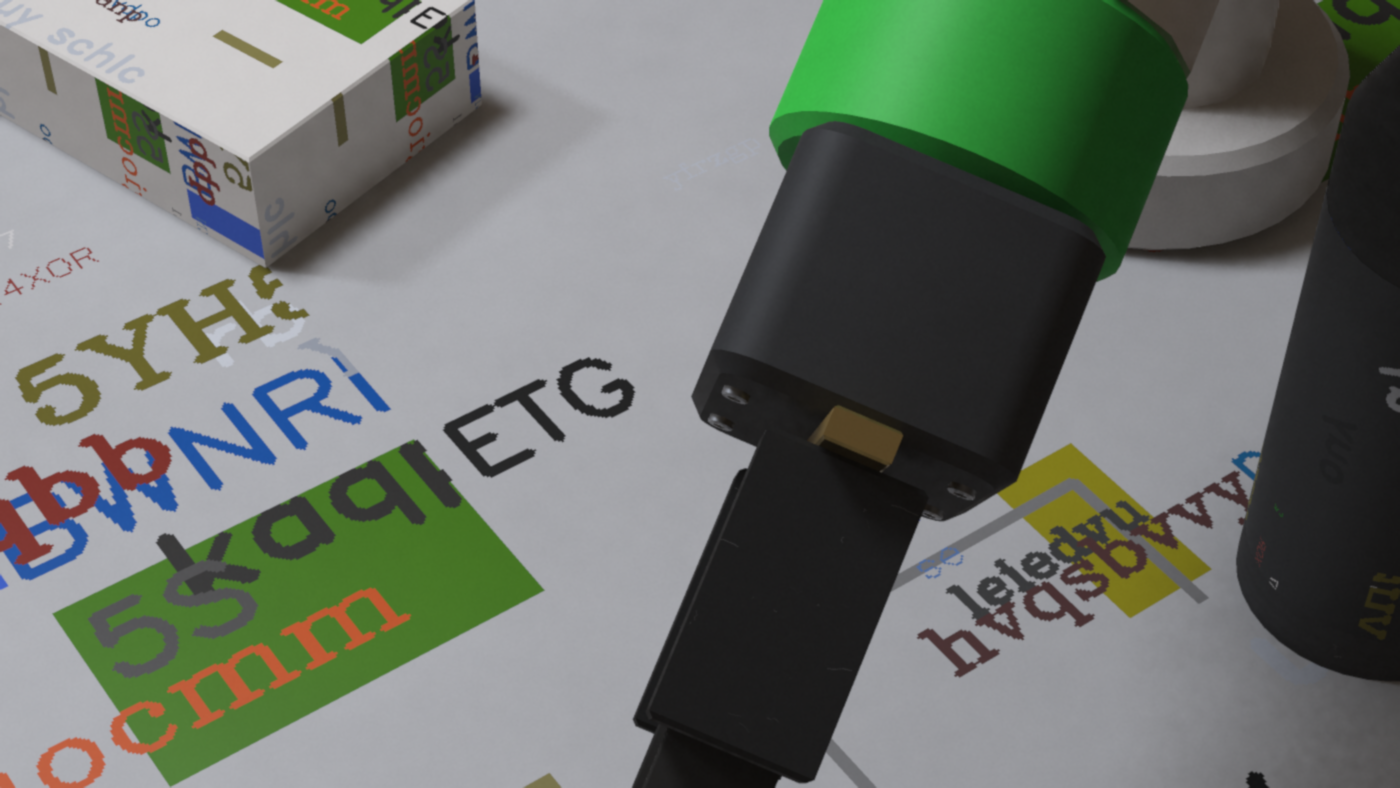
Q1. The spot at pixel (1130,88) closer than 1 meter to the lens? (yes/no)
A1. Yes.

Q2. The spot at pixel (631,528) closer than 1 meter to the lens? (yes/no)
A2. Yes.

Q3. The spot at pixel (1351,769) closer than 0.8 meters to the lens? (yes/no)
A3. Yes.

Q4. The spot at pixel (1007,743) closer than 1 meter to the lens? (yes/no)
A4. Yes.

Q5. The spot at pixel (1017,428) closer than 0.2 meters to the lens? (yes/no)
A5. No.

